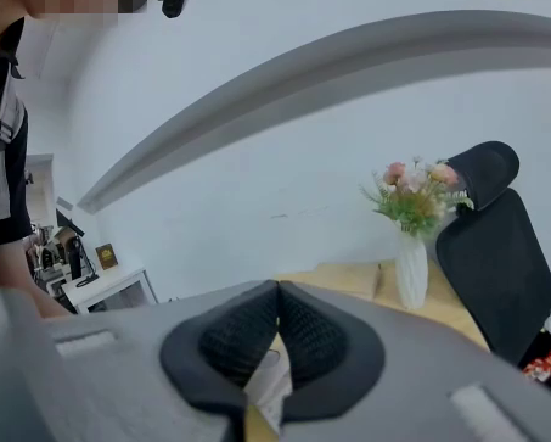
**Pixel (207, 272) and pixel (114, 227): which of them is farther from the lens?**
Pixel (114, 227)

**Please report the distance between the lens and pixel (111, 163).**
About 37.3in

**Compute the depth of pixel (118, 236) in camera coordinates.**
About 56.9in

